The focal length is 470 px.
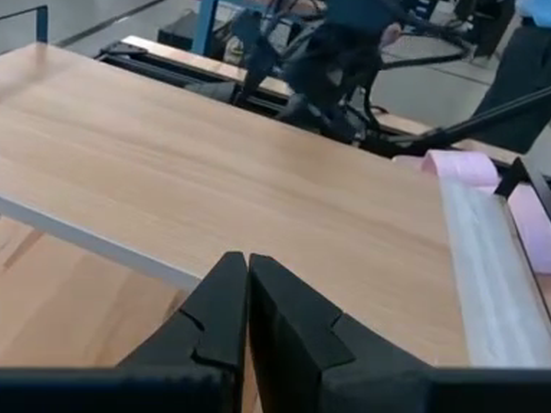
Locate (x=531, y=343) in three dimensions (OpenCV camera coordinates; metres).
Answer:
(0.122, 0.066, 0.244)

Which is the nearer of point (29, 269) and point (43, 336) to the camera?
point (43, 336)

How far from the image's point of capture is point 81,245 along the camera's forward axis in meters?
0.22

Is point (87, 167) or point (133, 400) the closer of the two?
point (133, 400)

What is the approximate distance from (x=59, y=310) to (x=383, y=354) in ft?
1.12

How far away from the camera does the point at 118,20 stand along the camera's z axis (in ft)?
11.44

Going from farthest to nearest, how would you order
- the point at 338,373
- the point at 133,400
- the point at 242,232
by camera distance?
the point at 242,232 > the point at 338,373 > the point at 133,400

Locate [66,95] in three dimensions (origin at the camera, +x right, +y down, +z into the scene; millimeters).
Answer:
(-150, -80, 317)

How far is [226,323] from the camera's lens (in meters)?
0.07

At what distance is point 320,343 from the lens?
0.219ft

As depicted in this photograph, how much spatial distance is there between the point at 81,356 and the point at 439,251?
0.25m

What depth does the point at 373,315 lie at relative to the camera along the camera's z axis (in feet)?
0.75

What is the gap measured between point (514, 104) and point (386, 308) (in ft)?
1.83

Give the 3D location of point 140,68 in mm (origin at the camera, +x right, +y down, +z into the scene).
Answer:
(-223, -229, 743)

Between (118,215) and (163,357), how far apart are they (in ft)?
0.61

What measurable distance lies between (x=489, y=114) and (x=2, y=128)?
25.21 inches

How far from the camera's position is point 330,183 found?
322 millimetres

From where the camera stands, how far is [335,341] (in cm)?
6.7

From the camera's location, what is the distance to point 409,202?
33.1 centimetres

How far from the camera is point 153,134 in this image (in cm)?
30.8

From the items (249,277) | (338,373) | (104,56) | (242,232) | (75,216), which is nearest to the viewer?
(338,373)

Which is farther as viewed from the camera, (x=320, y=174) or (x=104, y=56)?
(x=104, y=56)

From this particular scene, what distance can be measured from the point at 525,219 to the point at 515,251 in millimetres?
59
